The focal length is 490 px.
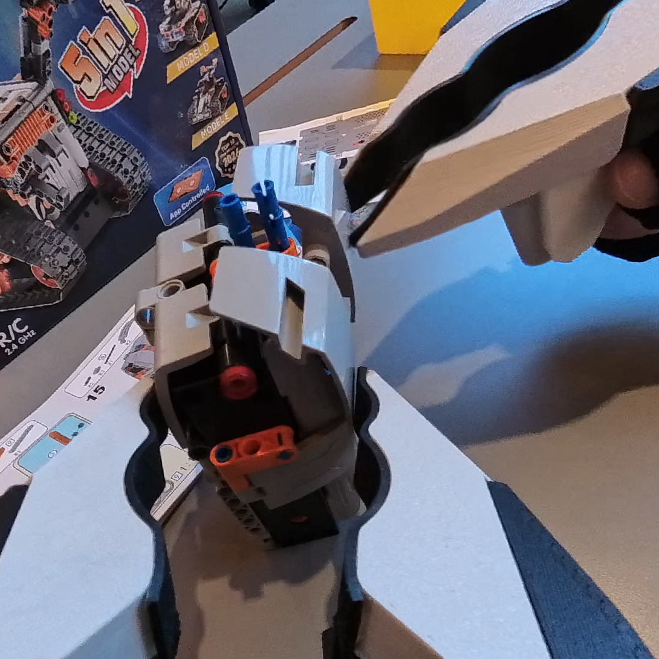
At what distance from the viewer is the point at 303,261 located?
0.366 ft

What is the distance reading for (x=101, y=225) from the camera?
0.324 m

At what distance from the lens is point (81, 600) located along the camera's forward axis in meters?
0.060

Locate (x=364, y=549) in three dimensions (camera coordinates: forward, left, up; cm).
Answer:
(7.4, -0.5, -3.6)

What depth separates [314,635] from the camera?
157mm

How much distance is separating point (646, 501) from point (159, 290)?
0.176m

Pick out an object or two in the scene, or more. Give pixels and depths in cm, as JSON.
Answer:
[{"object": "table", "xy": [626, 468], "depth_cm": 18.7}, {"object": "brick assembly", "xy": [249, 374], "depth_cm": 10.4}]

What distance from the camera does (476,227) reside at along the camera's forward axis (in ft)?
0.992

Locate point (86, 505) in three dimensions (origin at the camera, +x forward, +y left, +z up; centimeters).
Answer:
(7.8, 4.4, -3.1)

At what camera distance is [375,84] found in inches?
18.30

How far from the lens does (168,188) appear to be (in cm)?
35.6

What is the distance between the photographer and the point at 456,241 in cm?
29.7
